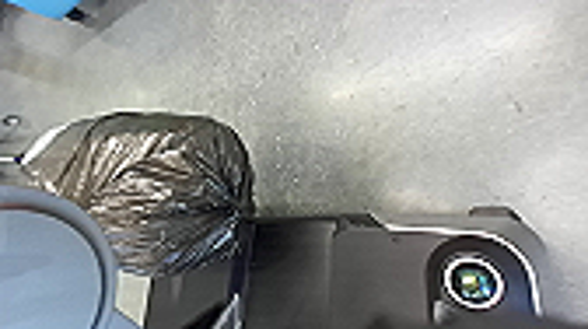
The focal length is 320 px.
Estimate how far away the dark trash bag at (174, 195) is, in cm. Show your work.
Real span ≈ 28.0 cm
Edge pixels: (95, 119), (231, 250)
Span in pixels = sqrt((231 - 95)^2 + (250 - 119)^2) = 189 px
Depth = focal length * real span / span in pixels = 320 * 28.0 / 189 = 47.4 cm
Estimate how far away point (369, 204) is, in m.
0.687
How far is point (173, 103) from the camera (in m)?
1.110
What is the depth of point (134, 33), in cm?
131.5
